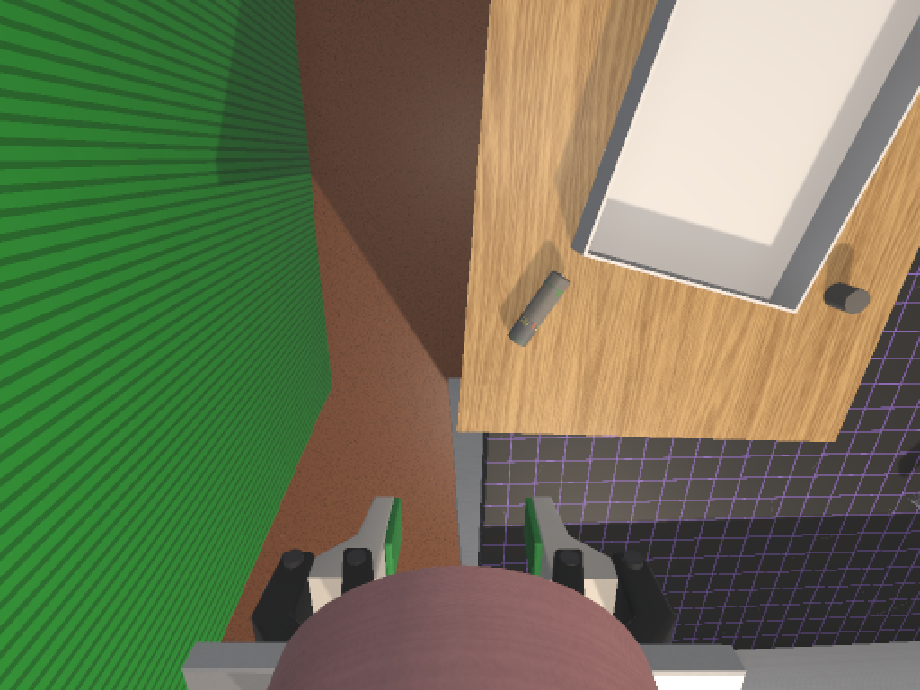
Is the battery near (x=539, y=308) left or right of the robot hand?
right
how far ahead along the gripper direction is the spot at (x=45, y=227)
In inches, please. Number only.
9.0
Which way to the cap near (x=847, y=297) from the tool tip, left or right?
right
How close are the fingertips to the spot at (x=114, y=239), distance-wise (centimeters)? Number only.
42.7
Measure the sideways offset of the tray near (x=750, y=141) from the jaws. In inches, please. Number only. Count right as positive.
8.5
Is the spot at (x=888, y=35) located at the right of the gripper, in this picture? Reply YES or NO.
YES.
